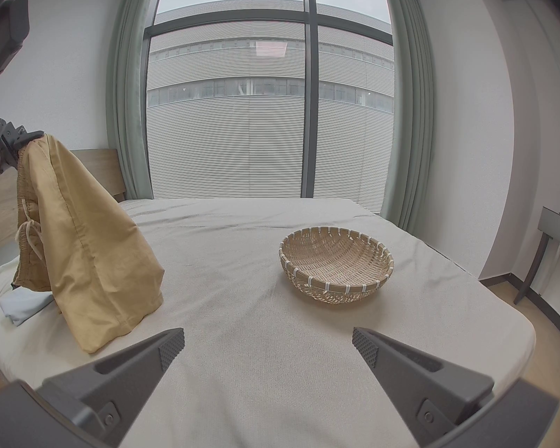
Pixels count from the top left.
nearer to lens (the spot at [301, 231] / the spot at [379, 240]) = the spot at [301, 231]
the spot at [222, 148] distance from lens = 142.3 cm
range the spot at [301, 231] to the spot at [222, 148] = 123.0 cm
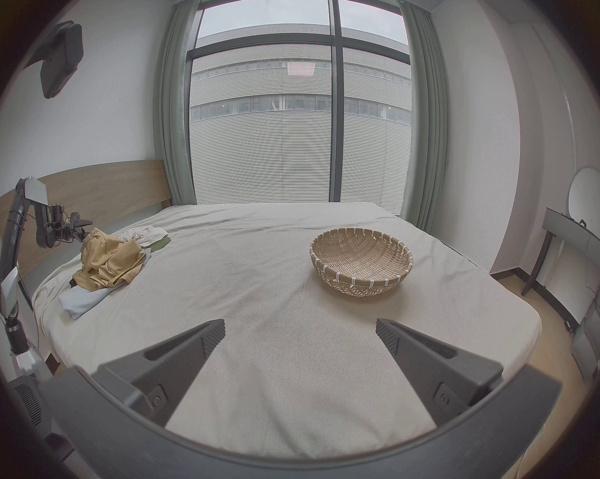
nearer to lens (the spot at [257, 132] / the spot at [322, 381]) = the spot at [322, 381]
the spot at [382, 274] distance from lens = 41.8 cm
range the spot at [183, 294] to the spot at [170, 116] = 163.7 cm
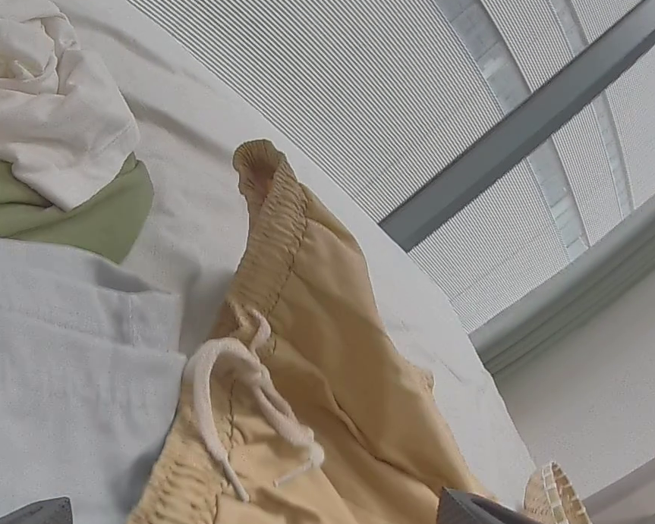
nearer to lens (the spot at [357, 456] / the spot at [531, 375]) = the spot at [357, 456]
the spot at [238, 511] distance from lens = 13.4 cm
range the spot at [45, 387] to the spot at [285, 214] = 16.3 cm
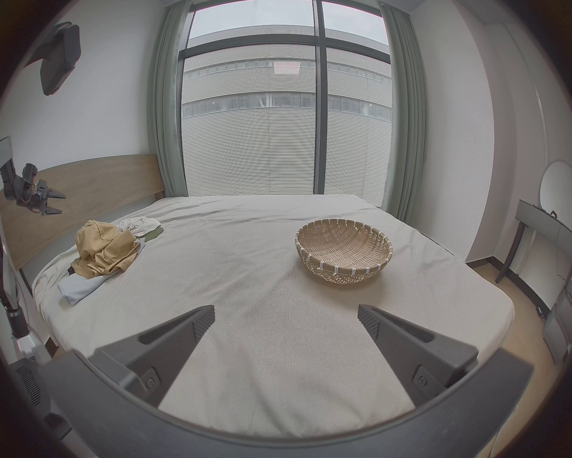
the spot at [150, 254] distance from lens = 47.2 cm
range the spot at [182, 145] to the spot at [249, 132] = 73.6 cm
